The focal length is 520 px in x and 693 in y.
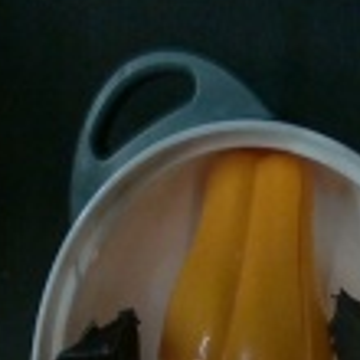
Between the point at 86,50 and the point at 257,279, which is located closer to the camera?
the point at 257,279

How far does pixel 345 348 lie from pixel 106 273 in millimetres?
66

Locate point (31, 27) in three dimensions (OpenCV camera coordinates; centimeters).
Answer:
(-5.2, -3.9, 18.8)

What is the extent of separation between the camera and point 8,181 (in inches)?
7.66

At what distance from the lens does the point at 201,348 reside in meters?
0.12

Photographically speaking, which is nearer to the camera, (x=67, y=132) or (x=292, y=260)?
(x=292, y=260)

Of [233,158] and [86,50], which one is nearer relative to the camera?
[233,158]

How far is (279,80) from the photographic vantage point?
16.2cm

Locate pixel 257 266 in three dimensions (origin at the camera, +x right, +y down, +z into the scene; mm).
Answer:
(19, 16, 127)

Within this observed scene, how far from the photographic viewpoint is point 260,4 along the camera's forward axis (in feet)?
0.54

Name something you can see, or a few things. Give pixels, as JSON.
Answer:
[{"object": "squash", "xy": [250, 243]}]

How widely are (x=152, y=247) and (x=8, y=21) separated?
8.8 centimetres

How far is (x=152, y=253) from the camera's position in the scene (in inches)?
5.88

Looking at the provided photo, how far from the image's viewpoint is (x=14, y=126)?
19.2 centimetres

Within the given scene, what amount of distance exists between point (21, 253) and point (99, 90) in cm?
5.6

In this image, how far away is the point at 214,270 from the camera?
5.12 inches

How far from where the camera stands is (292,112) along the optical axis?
161 millimetres
